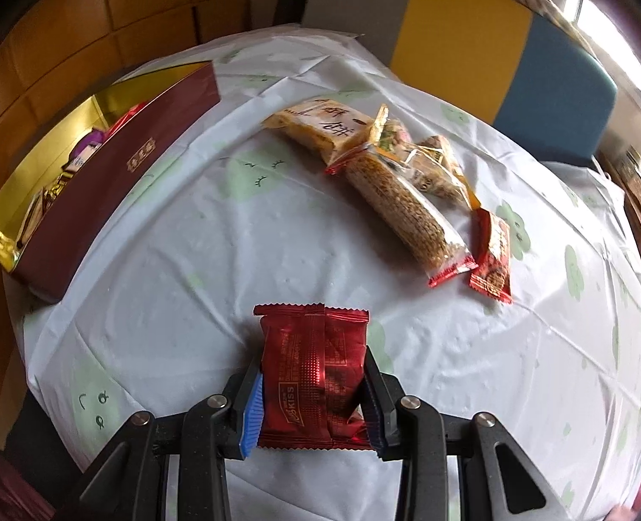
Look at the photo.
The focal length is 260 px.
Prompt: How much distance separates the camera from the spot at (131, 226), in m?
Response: 0.153 m

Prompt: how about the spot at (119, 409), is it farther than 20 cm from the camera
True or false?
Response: False

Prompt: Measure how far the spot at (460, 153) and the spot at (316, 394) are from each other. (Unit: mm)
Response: 255 mm

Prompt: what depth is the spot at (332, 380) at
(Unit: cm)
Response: 9.1 cm

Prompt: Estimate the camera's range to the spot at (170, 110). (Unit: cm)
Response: 17.7 cm

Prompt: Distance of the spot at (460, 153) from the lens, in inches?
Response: 8.8 in

